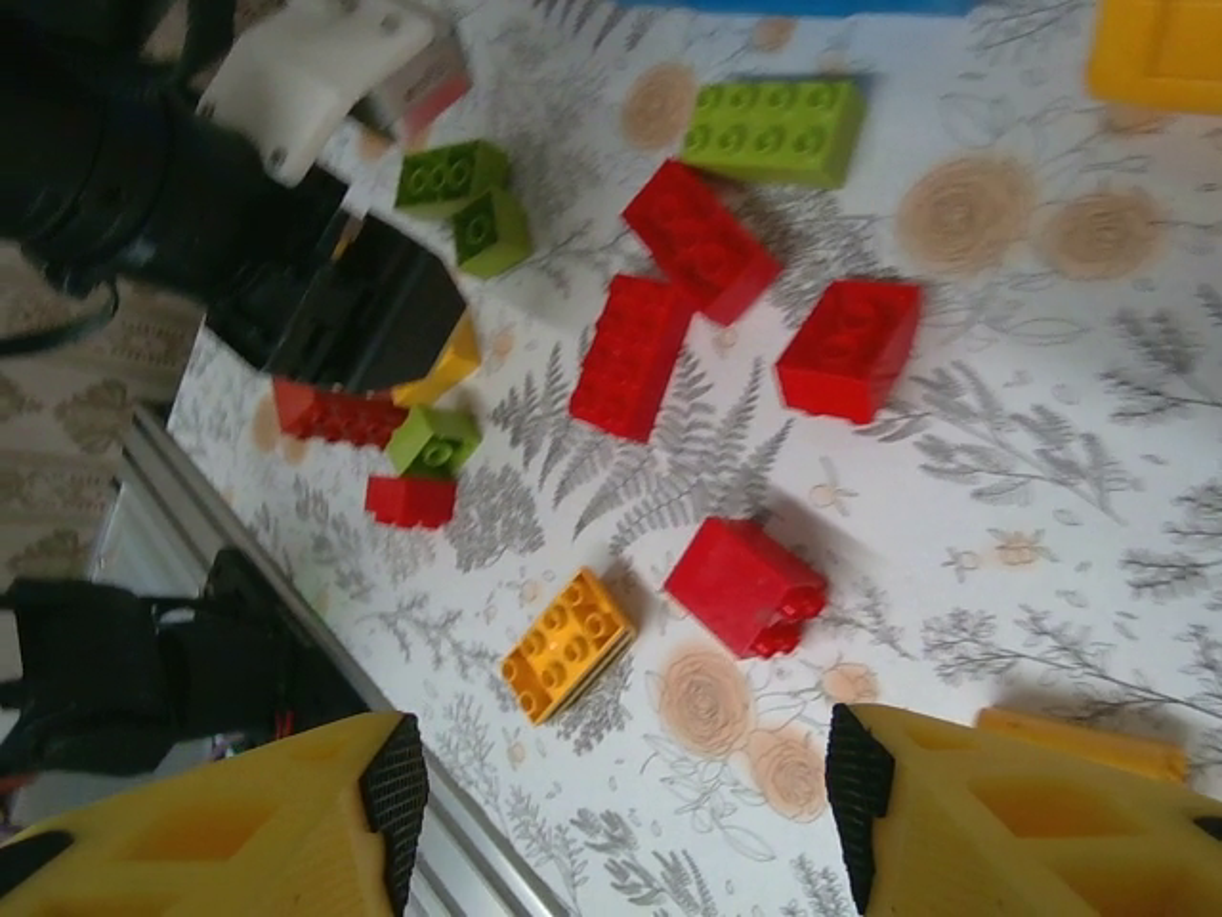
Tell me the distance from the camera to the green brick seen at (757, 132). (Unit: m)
Around 0.272 m.
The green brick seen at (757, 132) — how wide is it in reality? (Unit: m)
Roughly 0.035 m.
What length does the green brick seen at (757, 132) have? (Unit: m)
Looks like 0.064 m.
